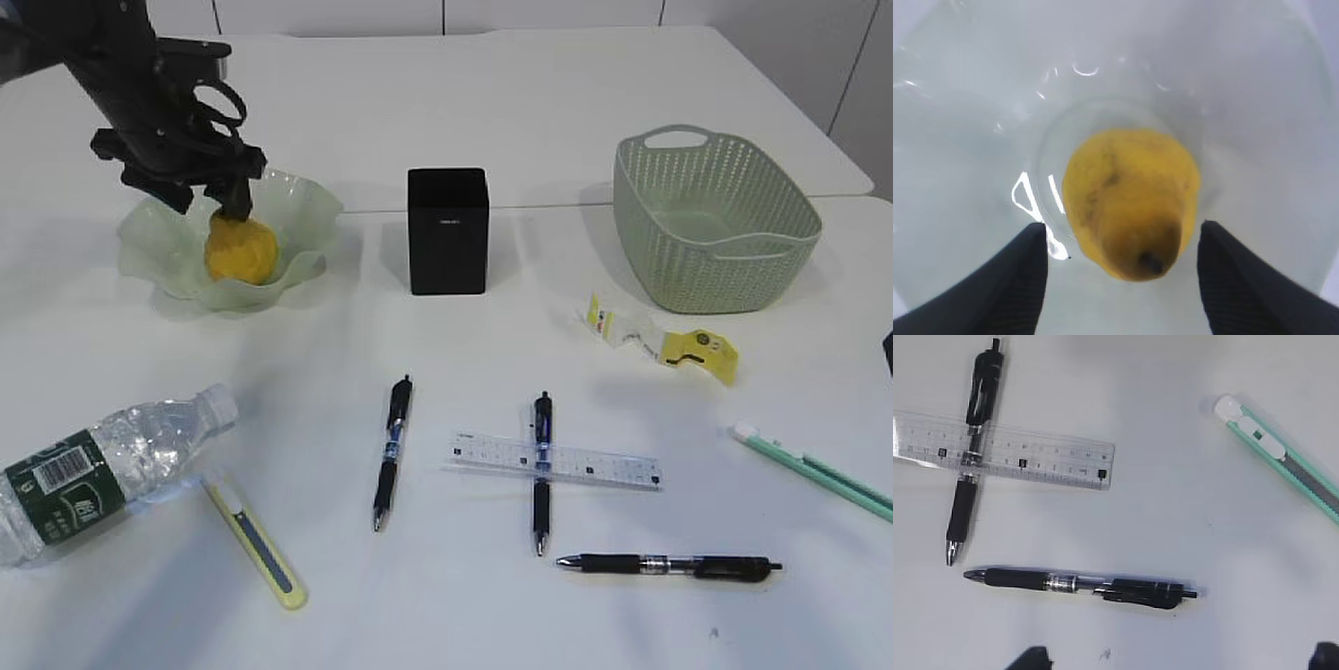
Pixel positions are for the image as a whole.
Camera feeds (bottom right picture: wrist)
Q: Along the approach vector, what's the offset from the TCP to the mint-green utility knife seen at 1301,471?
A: 200 millimetres
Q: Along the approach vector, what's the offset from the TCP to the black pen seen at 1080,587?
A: 189 millimetres
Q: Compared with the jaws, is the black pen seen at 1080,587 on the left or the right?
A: Left
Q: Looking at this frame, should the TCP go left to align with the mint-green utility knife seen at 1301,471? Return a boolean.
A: False
